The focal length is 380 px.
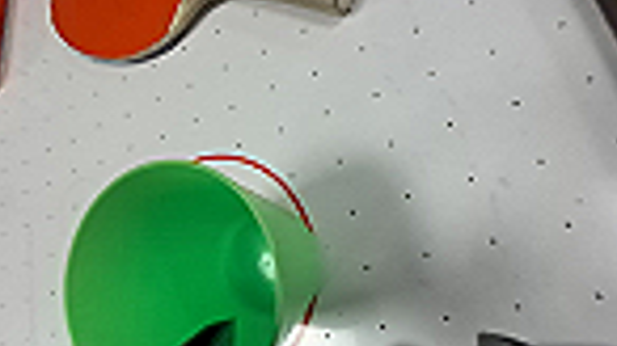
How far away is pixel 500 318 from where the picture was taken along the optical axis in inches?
5.77

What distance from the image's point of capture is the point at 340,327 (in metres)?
0.17

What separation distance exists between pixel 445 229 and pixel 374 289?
40 mm

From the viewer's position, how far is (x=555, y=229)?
0.15 meters

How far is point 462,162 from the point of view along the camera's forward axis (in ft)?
0.54

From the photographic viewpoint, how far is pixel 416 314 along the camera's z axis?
158 mm

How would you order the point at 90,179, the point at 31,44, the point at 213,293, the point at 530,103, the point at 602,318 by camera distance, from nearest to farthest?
the point at 602,318 < the point at 530,103 < the point at 213,293 < the point at 90,179 < the point at 31,44

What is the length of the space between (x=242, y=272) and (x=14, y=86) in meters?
0.27

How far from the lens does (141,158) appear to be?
236mm

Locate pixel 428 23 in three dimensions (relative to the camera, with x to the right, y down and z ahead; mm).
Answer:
(56, -71, 181)

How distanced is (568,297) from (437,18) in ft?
0.42

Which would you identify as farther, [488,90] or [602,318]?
[488,90]

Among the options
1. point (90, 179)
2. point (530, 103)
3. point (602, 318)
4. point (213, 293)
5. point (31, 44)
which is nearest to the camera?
point (602, 318)

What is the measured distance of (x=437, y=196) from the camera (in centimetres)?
16.4

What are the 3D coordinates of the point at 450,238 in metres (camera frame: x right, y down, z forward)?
(0.058, 0.027, 0.159)

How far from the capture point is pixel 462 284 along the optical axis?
0.504 feet

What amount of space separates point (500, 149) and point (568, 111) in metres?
0.03

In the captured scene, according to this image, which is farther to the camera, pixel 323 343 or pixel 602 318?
pixel 323 343

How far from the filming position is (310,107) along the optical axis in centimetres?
19.7

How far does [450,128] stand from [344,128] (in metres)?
0.05

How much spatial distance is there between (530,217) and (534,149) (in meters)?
0.03

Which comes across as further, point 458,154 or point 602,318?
point 458,154

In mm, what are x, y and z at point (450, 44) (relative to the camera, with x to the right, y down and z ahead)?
(64, -59, 175)
